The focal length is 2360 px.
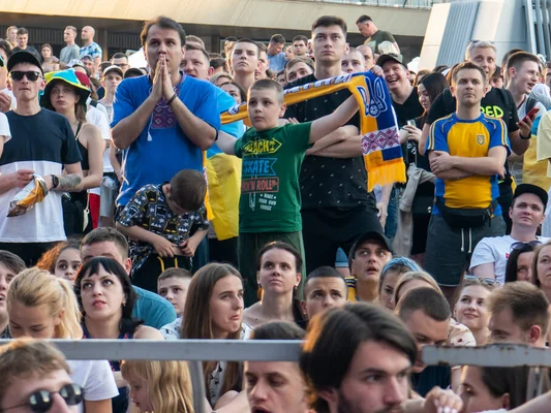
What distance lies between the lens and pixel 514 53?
20866mm

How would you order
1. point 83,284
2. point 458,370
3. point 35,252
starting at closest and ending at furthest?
point 458,370 → point 83,284 → point 35,252

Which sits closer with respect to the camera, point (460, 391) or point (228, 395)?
point (460, 391)

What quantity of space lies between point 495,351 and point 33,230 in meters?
10.0

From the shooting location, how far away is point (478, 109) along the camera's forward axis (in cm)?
1607

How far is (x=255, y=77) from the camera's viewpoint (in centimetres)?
2352

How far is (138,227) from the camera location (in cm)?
1432

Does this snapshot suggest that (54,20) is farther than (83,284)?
Yes

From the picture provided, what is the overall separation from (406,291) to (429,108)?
695 centimetres

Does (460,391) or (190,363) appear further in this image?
(460,391)

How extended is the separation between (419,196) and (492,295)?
830 cm

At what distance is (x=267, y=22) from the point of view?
54.6 meters

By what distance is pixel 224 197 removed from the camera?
55.4ft

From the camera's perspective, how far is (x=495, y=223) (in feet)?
52.7

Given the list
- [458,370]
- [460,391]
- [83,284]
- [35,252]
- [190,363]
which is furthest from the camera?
[35,252]

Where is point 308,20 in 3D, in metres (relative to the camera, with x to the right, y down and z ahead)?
(0.77, -4.33, 54.87)

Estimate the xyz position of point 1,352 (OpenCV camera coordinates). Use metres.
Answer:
(-0.69, 0.37, 5.95)

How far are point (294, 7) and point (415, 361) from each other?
160 feet

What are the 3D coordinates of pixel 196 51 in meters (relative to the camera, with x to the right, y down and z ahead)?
(-0.65, -1.29, 19.55)

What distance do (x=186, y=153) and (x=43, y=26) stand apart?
39049mm

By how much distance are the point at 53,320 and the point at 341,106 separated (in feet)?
15.4

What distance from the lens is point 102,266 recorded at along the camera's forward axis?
11598 mm

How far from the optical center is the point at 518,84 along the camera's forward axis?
20.0 metres
